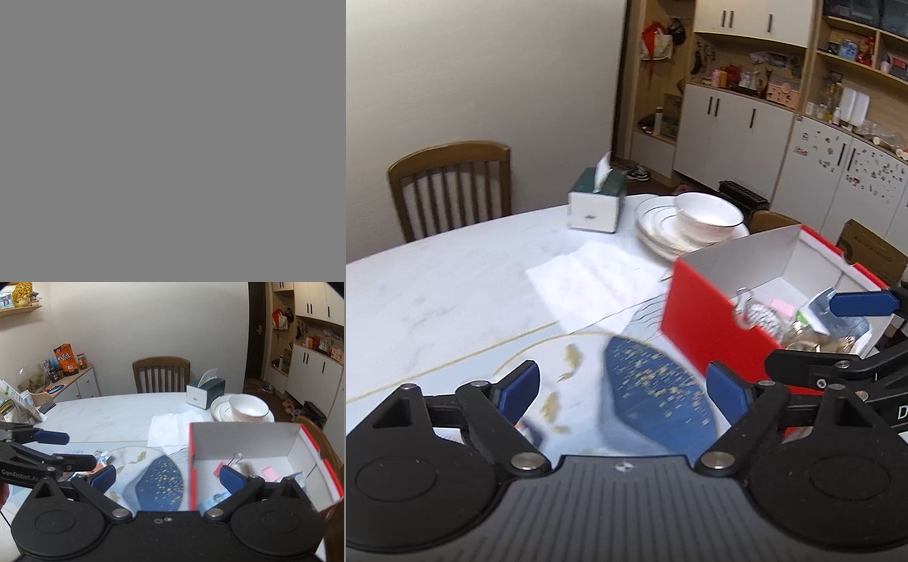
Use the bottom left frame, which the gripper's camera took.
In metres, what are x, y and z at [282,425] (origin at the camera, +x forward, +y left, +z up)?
(0.290, -0.252, 0.008)

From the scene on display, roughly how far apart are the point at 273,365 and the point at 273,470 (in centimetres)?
285.7

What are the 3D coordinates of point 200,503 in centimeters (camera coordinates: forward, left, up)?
(26.5, -5.7, -13.5)

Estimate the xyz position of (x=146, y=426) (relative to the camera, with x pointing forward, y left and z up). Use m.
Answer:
(0.485, 0.070, 0.007)

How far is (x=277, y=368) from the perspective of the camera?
218.2 cm

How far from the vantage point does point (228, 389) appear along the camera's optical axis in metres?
1.313

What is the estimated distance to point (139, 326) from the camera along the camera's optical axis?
0.999 m

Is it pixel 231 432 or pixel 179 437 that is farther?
pixel 179 437

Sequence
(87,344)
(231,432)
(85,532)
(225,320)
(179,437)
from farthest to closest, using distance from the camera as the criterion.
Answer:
(87,344) > (225,320) > (179,437) > (231,432) > (85,532)

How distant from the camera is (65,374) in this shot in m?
1.006

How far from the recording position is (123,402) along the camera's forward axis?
0.622 metres

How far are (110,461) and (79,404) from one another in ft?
1.406

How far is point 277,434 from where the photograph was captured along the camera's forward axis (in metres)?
0.306

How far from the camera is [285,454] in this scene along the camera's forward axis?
339mm

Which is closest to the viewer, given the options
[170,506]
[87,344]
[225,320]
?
[170,506]

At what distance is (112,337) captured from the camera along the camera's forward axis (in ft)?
3.430

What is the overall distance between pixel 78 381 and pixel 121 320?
21.98 inches

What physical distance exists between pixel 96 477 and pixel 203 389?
472mm

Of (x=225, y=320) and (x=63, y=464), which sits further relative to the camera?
(x=225, y=320)

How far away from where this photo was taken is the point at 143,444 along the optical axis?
1.390ft

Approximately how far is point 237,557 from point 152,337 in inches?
49.70

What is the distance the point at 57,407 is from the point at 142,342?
0.776m

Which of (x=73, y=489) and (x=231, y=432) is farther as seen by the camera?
(x=231, y=432)
